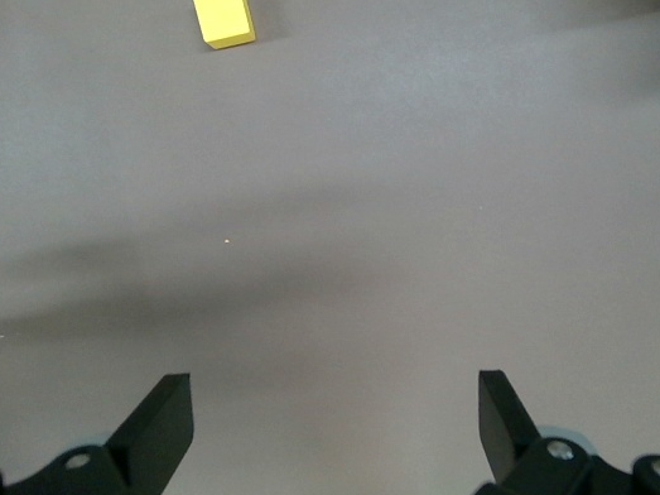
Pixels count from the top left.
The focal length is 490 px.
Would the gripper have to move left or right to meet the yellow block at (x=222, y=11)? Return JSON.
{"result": "left"}
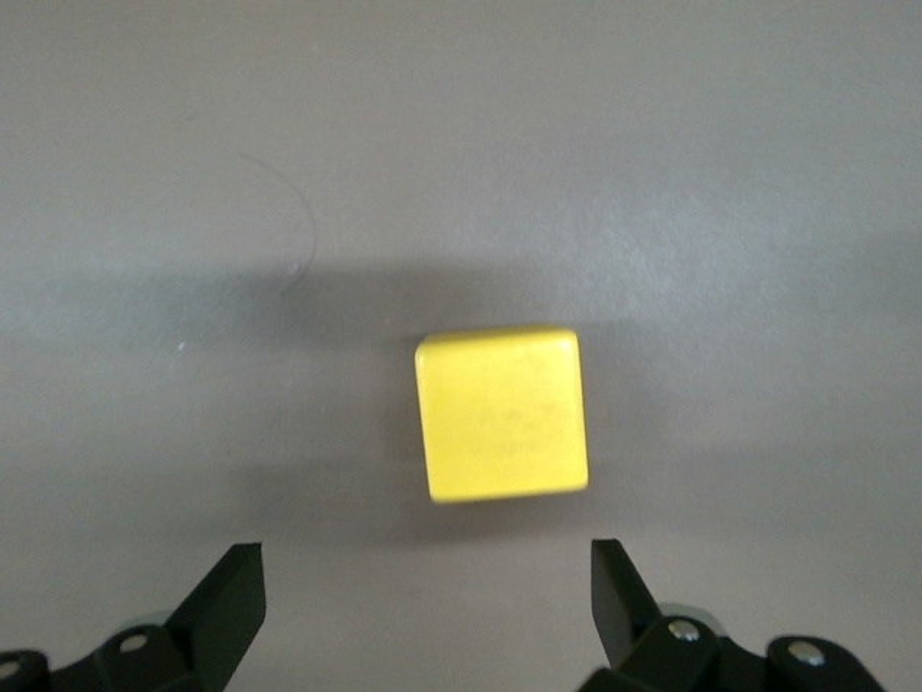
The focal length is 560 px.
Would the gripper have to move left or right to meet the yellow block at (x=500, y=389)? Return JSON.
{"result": "right"}
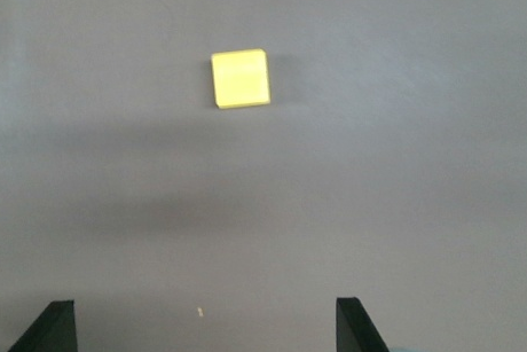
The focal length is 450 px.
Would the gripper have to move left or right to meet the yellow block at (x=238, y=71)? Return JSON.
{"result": "right"}
